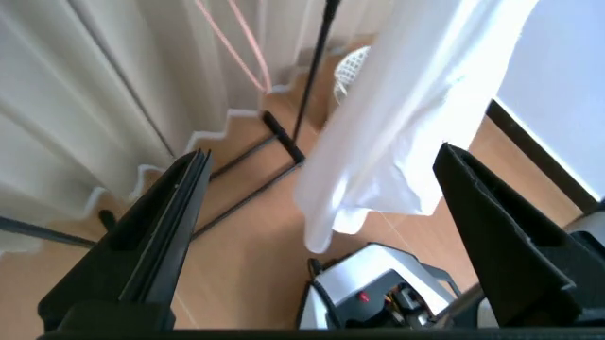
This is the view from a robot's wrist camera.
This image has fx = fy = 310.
distance from the surface at (17, 161) to the surface at (322, 302) is roughly 90.6 cm
Of the two, the surface at (516, 102) and the surface at (322, 302), the one nearest the camera is the surface at (322, 302).
Of the surface at (245, 153) and the surface at (78, 101), the one farther from the camera is the surface at (245, 153).
The surface at (572, 58) lies at roughly 119.8 cm from the camera.
The surface at (310, 305) and the surface at (516, 102) are 137.1 cm apart.
The z-distance from the camera to the surface at (310, 305) is 93.4 cm.
The estimated depth of the surface at (17, 161) from the camera is 77.2 cm.
